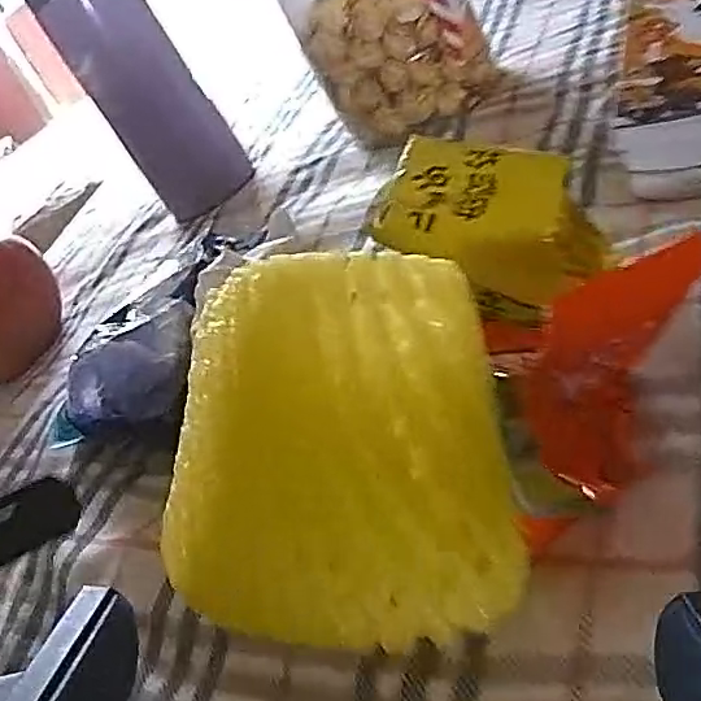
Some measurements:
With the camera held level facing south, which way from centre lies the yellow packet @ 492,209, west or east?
west

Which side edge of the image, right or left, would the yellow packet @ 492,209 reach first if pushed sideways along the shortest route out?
right

